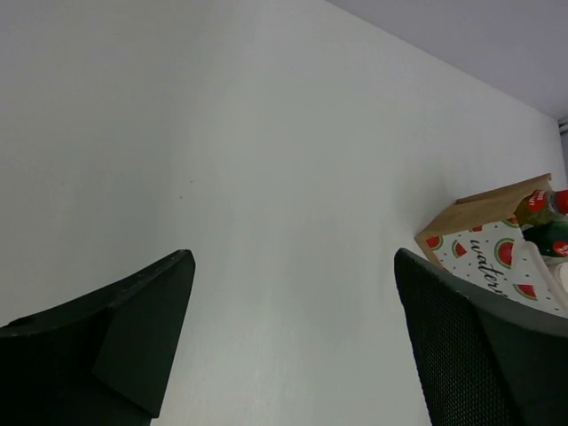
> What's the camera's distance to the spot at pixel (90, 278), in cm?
Approx. 36.2 cm
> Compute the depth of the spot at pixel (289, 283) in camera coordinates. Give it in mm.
Approx. 456 mm
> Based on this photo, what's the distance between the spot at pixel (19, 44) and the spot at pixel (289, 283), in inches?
Approx. 16.5 in
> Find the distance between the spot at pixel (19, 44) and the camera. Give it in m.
Approx. 0.387 m
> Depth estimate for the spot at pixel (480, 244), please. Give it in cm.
Approx. 47.2 cm
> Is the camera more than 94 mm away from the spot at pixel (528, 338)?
No
